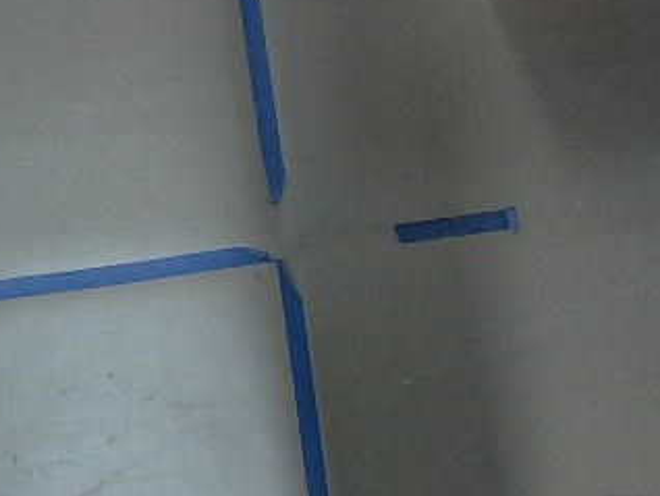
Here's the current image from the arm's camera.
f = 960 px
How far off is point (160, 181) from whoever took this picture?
About 47.5 cm from the camera.
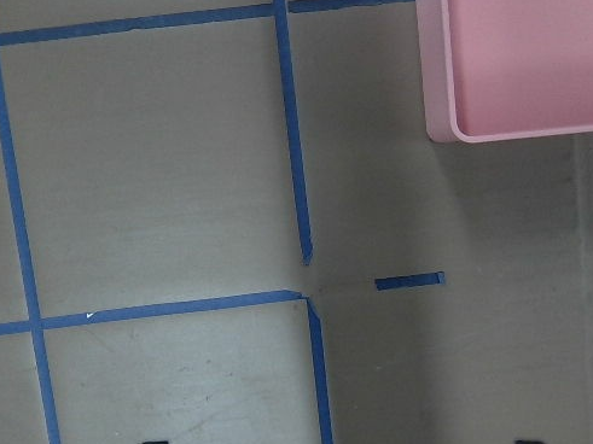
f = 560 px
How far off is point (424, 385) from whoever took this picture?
About 48.8 cm from the camera.
